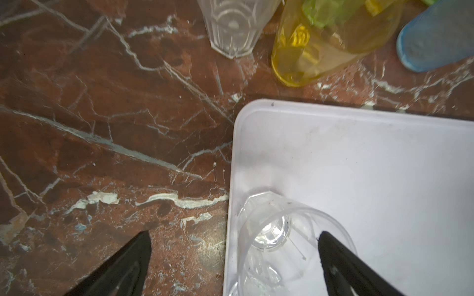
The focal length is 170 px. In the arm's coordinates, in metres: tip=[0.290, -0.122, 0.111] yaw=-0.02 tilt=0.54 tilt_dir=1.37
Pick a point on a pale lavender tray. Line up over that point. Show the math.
Pale lavender tray: pixel (359, 166)
Where the gripper would land: (225, 199)
Gap right in the image ≈ 0.171 m
Gap up in the image ≈ 0.034 m
Image right, in the arm's axes = (cos(yaw), sin(yaw)) = (cos(-0.02), sin(-0.02)) = (1.000, -0.020)
Image up, in the arm's axes = (-sin(yaw), cos(yaw)) = (0.020, 1.000)
Move = gap right * image right + gap up * image up = 0.171 * (1.000, -0.020) + 0.034 * (0.020, 1.000) = (0.172, 0.031) m
Target = tip + move = (0.290, -0.122) + (0.172, 0.031) = (0.462, -0.091) m
Distance to move = sqrt(0.172^2 + 0.031^2) = 0.175 m
Lined up before moving (within 0.02 m)? 0.175 >= 0.02, so no
